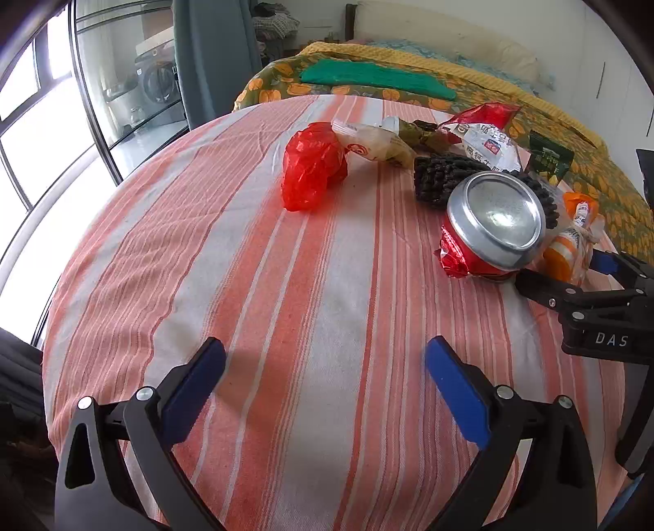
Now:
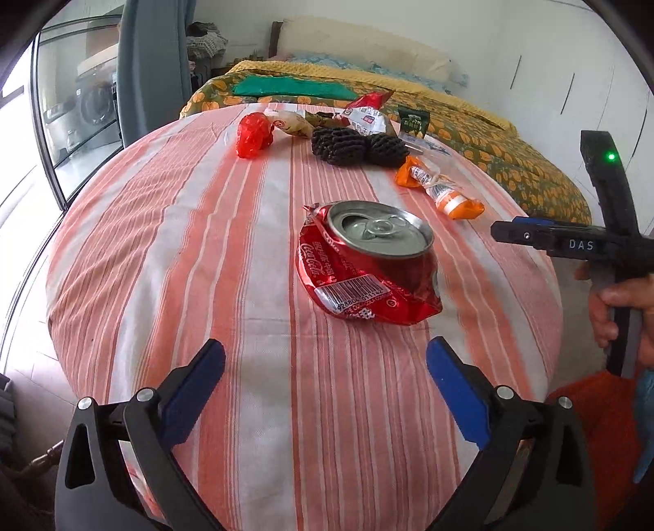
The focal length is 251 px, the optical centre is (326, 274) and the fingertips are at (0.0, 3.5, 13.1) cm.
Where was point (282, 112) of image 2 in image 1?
[363, 130]
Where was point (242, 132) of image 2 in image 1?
[290, 167]
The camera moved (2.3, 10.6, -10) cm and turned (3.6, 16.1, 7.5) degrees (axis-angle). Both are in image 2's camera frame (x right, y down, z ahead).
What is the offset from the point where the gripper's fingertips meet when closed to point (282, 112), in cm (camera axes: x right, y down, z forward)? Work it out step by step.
Same point in image 1: (363, 130)
Lens distortion: too large to triangulate
Depth ~ 25.2 cm
Right of the camera ~ -5.2 cm
Down from the camera ~ -19.3 cm
Offset = (right, down, depth) - fingertips = (-5.2, -19.3, 25.2) - (0.0, 3.5, 13.1) = (-5.2, -22.8, 12.1) cm
Would the fingertips close on that exact spot? no
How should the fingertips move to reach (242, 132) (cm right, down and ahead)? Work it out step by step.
Same point in image 1: (290, 167)
Lens distortion: too large to triangulate
Depth ~ 23.6 cm
Right of the camera ~ -9.3 cm
Down from the camera ~ -15.8 cm
Offset = (right, down, depth) - fingertips = (-9.3, -15.8, 23.6) - (0.0, 3.5, 13.1) = (-9.3, -19.3, 10.5) cm
Would the fingertips close on that exact spot? no
